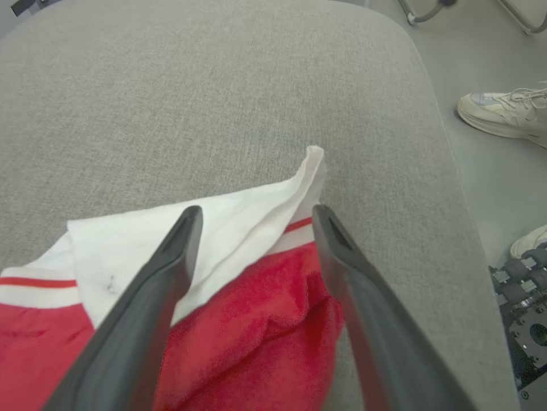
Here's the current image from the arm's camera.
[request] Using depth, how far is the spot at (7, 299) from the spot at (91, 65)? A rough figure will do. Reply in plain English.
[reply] About 0.22 m apart.
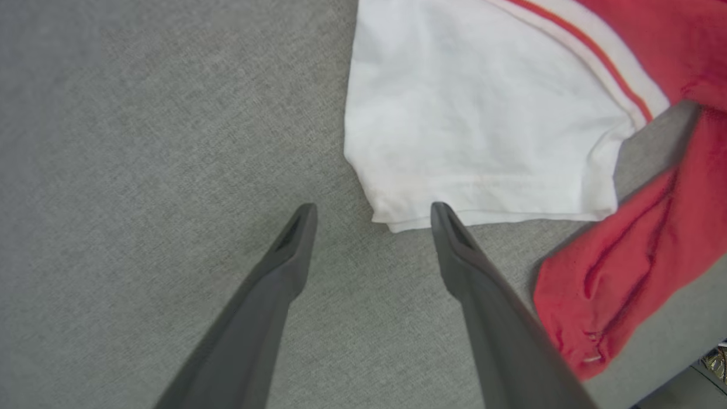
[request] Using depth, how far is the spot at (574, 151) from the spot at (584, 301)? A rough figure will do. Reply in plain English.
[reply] About 0.08 m apart.
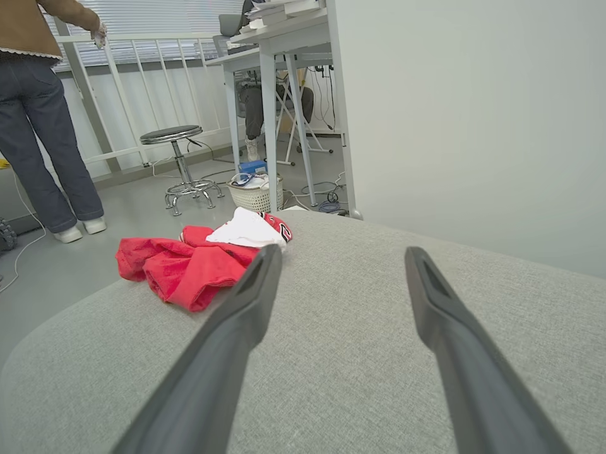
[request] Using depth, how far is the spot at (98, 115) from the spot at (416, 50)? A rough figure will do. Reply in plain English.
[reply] About 2.75 m apart.
